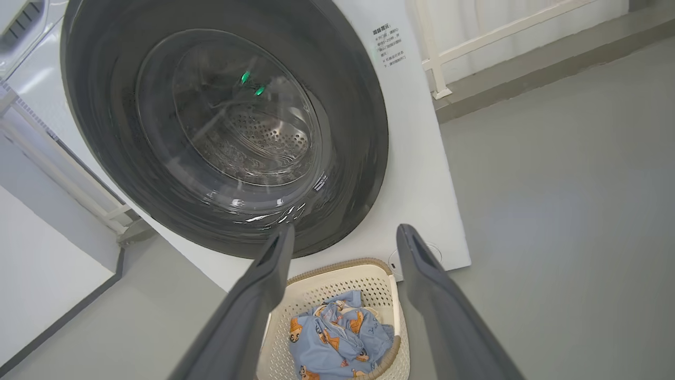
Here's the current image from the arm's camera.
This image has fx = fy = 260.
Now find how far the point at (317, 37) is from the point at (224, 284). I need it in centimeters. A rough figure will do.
57 centimeters
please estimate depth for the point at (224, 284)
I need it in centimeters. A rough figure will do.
62 centimeters
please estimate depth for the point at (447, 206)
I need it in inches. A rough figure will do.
18 inches
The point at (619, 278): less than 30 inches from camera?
Yes
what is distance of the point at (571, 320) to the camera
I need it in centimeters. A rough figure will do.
40 centimeters
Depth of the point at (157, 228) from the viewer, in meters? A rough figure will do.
0.53 meters
